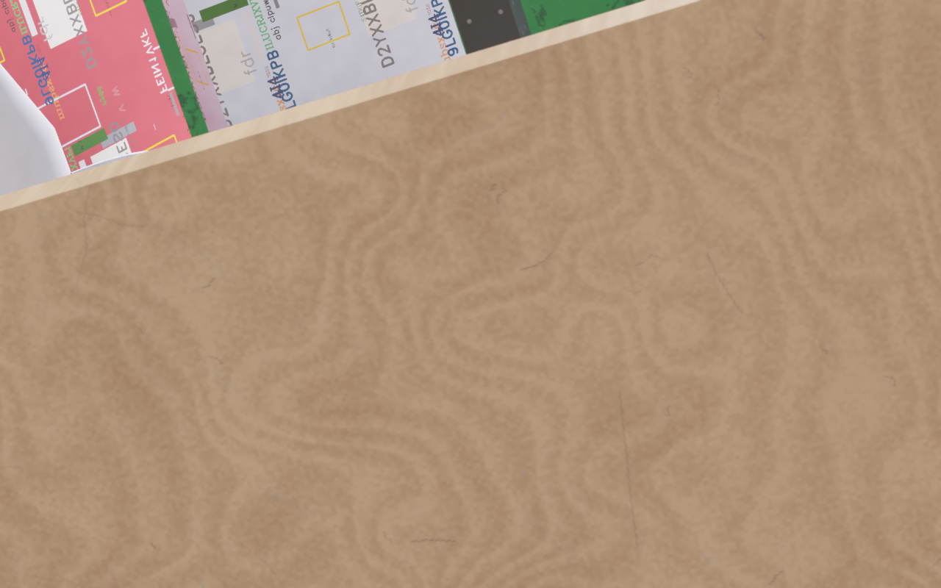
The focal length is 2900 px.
Query: Which lies at a shorter distance from the camera: point (x=81, y=198) or point (x=198, y=84)?
Result: point (x=81, y=198)
Query: Please tell me the depth of point (x=18, y=126) as seen from the camera. (in centimetres) Roughly is fine.
Result: ~139 cm
Query: Is point (x=67, y=82) in excess of 280 cm from the lens?
Result: no
Query: How far apart are point (x=44, y=122) and point (x=81, y=198) in real space, point to point? (in centimetres) Roughly is fine.
Result: ~72 cm
Query: What depth does the camera see point (x=96, y=56) at? (in centimetres) Roughly is fine.
Result: ~182 cm
Query: Need to know if point (x=44, y=122) is further from the camera than point (x=337, y=11).
Result: no
Query: how far is point (x=96, y=56) from point (x=337, y=11) in real life
(in centimetres) Roughly is fine.
Result: ~19 cm
